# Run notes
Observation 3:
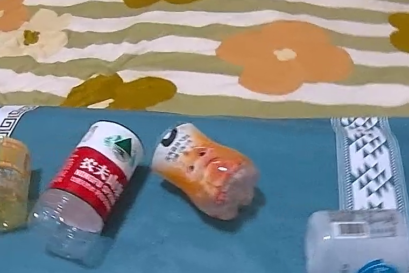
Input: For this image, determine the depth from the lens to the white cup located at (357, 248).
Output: Close to 10.7 inches.
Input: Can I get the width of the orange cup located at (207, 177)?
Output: It measures about 2.2 inches.
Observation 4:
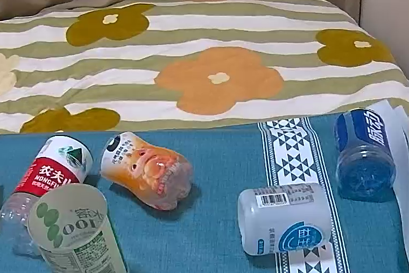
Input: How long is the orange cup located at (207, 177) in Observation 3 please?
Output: 3.8 inches, roughly.
